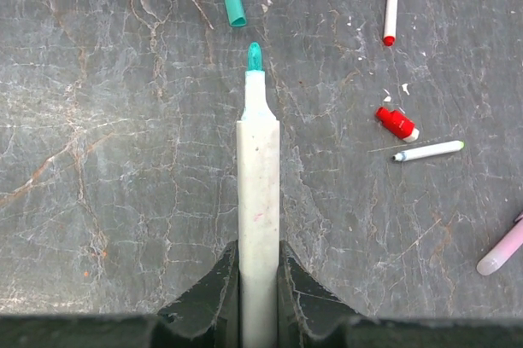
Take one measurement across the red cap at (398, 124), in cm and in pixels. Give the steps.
True size: about 3.4 cm
Opposite edges: (379, 108), (410, 134)
Apparent size = sqrt((410 - 379)^2 + (134 - 108)^2) = 40 px
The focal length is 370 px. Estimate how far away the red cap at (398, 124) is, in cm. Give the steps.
Depth = focal length * true size / apparent size = 370 * 3.4 / 40 = 31.4 cm
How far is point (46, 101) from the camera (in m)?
0.221
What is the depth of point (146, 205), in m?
0.236
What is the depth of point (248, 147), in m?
0.102
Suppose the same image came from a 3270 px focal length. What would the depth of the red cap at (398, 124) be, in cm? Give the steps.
Depth = focal length * true size / apparent size = 3270 * 3.4 / 40 = 277.9 cm
